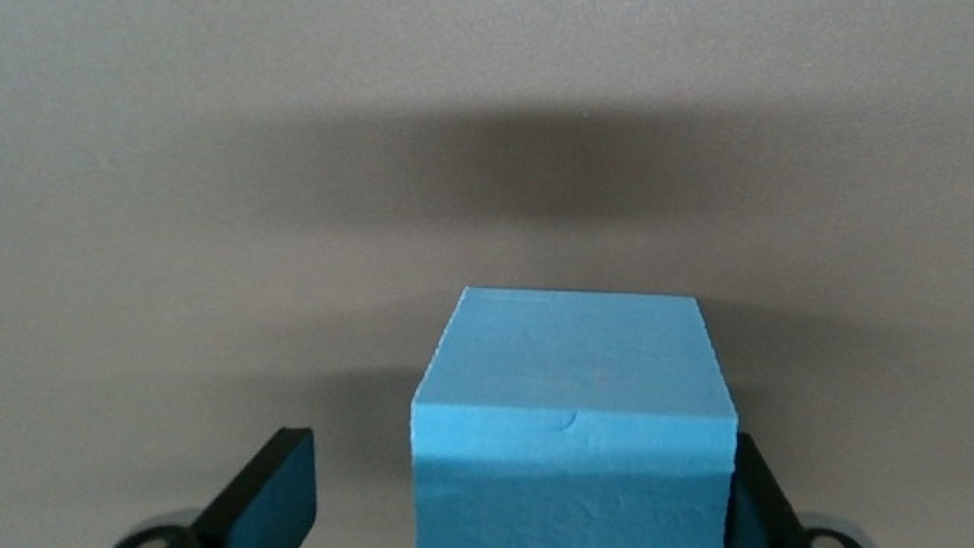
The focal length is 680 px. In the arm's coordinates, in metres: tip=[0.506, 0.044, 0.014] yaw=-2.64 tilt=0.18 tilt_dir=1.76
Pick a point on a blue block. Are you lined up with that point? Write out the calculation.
Blue block: at (571, 427)
Spot straight below the gripper: (517, 445)
Error right in the image ~ 0.015 m
Error up in the image ~ 0.030 m
Image right, in the arm's axes = (cos(yaw), sin(yaw)) = (cos(-2.64), sin(-2.64)) = (-0.877, -0.481)
Image up, in the arm's axes = (-sin(yaw), cos(yaw)) = (0.481, -0.877)
Move = error right * image right + error up * image up = 0.015 * (-0.877, -0.481) + 0.030 * (0.481, -0.877) = (0.001, -0.034) m
New position = tip + move = (0.506, 0.044) + (0.001, -0.034) = (0.507, 0.010) m
Distance to move = sqrt(0.001**2 + (-0.034)**2) = 0.034 m
Lined up (within 0.02 m)? 0.034 >= 0.02, so no
